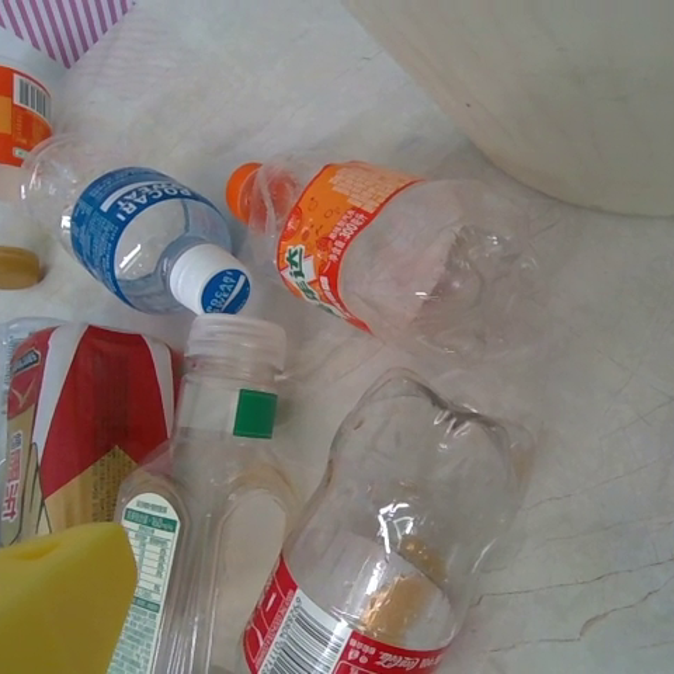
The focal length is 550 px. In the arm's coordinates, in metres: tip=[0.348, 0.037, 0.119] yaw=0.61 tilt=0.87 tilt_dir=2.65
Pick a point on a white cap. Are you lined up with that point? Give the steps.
White cap: pixel (208, 280)
Going straight down, the gripper lands at: (559, 523)
Offset right in the picture ≈ -0.127 m
Offset up in the picture ≈ 0.099 m
Picture right, in the arm's axes = (cos(yaw), sin(yaw)) = (cos(0.61), sin(0.61)) = (0.820, 0.573)
Picture up, in the arm's axes = (-sin(yaw), cos(yaw)) = (-0.573, 0.820)
Move = offset right × picture right + offset up × picture up = -0.127 × (0.820, 0.573) + 0.099 × (-0.573, 0.820) = (-0.161, 0.008) m
New position = tip + move = (0.348, 0.037) + (-0.161, 0.008) = (0.187, 0.045) m
Distance to move = √((-0.161)² + 0.008²) = 0.161 m
Lined up (within 0.02 m)? 0.161 ≥ 0.02, so no
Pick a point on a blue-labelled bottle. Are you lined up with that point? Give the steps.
Blue-labelled bottle: pixel (148, 238)
Going straight down, the gripper lands at: (559, 523)
Offset right in the picture ≈ -0.157 m
Offset up in the picture ≈ 0.122 m
Picture right, in the arm's axes = (cos(yaw), sin(yaw)) = (cos(0.61), sin(0.61)) = (0.820, 0.573)
Picture up, in the arm's axes = (-sin(yaw), cos(yaw)) = (-0.573, 0.820)
Move = offset right × picture right + offset up × picture up = -0.157 × (0.820, 0.573) + 0.122 × (-0.573, 0.820) = (-0.199, 0.010) m
New position = tip + move = (0.348, 0.037) + (-0.199, 0.010) = (0.149, 0.047) m
Distance to move = √((-0.199)² + 0.010²) = 0.199 m
Lined up (within 0.02 m)? 0.199 ≥ 0.02, so no
